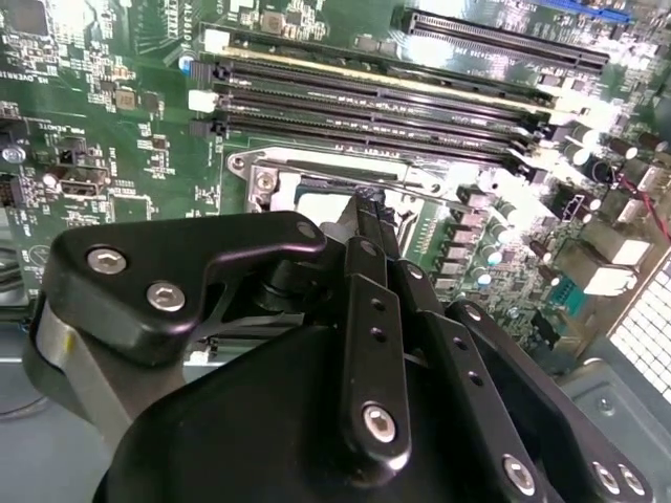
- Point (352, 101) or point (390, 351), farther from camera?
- Point (352, 101) is further.
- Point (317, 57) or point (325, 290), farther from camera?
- Point (317, 57) is further.
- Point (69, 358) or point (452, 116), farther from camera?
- Point (452, 116) is further.
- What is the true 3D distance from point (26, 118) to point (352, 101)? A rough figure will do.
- I get 13 centimetres.
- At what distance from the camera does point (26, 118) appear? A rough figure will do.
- It's about 16 centimetres away.
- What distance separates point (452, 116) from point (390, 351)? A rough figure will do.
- approx 14 centimetres
